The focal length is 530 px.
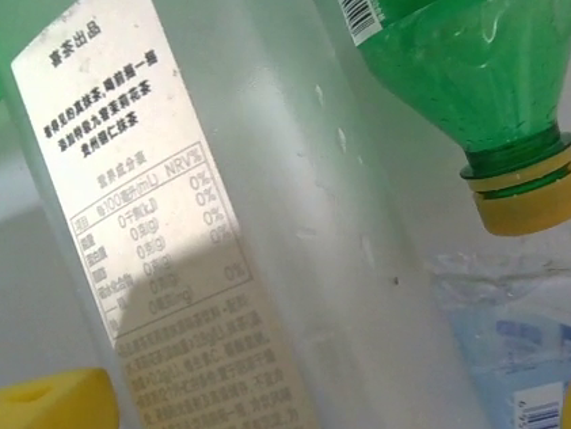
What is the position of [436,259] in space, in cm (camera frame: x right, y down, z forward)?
(5.1, 1.5, 17.6)

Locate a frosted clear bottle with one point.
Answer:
(240, 315)

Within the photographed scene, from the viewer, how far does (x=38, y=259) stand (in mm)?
148

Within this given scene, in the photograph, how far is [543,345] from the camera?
0.128 m

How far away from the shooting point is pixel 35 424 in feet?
0.244

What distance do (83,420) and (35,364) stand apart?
7.2cm

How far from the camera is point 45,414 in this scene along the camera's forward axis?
0.252 feet

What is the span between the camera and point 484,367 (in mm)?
121

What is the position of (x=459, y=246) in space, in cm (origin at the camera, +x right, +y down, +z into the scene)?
(6.0, 1.1, 17.8)

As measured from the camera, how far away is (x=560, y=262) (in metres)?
0.187

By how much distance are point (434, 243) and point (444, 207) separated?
0.50 inches

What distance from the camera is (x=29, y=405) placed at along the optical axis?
0.258ft

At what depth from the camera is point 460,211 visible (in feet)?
0.582

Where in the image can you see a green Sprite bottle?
[471, 30]

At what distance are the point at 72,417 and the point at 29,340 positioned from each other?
0.245 ft
